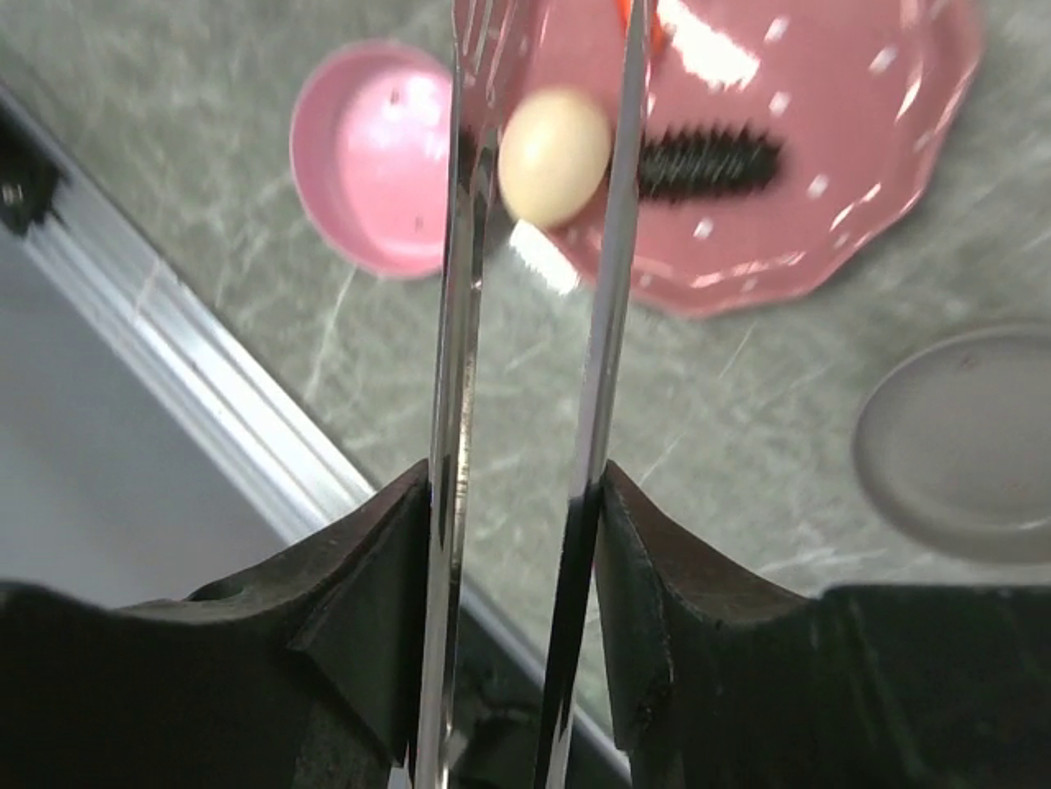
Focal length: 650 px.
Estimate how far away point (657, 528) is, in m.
0.099
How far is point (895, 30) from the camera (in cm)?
25.0
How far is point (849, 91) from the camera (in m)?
0.261
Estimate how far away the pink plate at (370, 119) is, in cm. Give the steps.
Real span ≈ 11.0 cm
Opposite edges: (363, 267), (374, 42)
Span in pixels = sqrt((374 - 363)^2 + (267 - 42)^2) = 225 px
Depth = focal length * real span / span in pixels = 650 * 11.0 / 225 = 31.8 cm
